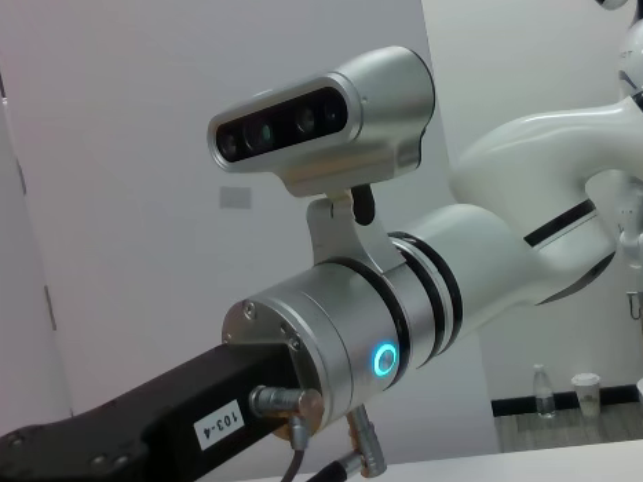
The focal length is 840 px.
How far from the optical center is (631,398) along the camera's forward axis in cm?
292.4

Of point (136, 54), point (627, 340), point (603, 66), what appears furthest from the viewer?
point (627, 340)

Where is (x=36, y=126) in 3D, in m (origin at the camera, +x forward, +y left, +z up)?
(0.804, 0.270, 0.110)

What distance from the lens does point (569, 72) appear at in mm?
2526

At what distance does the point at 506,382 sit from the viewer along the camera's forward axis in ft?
9.79

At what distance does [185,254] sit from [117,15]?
23.0cm

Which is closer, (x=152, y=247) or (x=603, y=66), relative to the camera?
(x=152, y=247)

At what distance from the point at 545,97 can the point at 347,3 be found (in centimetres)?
194.0

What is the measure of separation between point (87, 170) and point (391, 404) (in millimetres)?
365

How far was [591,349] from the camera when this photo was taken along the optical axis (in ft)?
9.55

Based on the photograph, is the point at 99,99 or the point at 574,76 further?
the point at 574,76

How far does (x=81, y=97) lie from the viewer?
0.79 m

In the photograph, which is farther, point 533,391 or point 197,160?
point 533,391

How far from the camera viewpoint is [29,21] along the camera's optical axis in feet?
2.58

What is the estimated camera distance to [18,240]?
79.3 centimetres

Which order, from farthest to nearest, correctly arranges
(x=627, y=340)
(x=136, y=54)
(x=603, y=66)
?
(x=627, y=340) > (x=603, y=66) > (x=136, y=54)

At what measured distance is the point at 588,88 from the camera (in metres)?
2.53

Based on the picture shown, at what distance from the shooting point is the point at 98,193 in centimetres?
80.8

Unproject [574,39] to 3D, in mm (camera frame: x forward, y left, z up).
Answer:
(2503, -762, 608)

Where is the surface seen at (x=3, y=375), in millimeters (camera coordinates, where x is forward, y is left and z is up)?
(726, 269, -113)

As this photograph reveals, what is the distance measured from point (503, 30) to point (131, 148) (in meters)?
1.96

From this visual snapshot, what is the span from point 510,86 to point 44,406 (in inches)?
80.81

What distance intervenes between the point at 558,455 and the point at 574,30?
6.683ft
